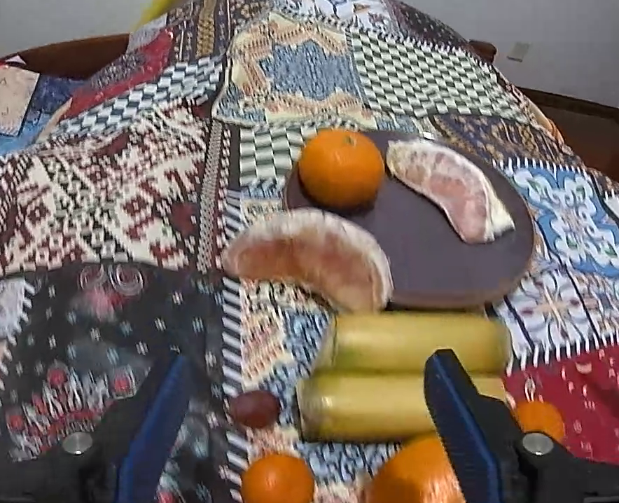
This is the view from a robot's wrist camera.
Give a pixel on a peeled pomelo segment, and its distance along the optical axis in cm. (x=449, y=192), 33 cm
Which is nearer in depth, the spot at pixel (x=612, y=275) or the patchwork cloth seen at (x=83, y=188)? The patchwork cloth seen at (x=83, y=188).
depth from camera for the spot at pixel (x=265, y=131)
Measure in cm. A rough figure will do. 40 cm.
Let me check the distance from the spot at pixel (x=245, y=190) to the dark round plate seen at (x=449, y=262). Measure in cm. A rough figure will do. 16 cm.
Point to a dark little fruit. (x=253, y=407)
